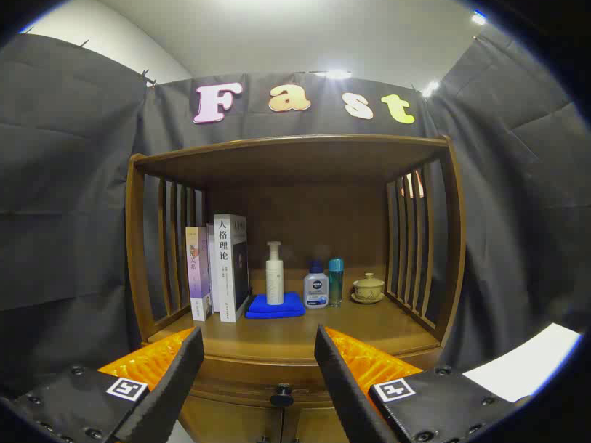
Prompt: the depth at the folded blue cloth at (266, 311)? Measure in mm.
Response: ~494 millimetres

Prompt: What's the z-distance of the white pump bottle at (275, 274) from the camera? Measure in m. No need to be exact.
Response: ~0.56 metres

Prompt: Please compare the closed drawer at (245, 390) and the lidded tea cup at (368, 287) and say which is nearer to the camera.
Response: The closed drawer

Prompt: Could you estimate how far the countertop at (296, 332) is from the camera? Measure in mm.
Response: ~421 millimetres

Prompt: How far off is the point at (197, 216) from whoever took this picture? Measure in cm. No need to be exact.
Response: ~65 centimetres

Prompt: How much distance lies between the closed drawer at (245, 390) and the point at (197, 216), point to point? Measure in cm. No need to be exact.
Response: ~54 centimetres

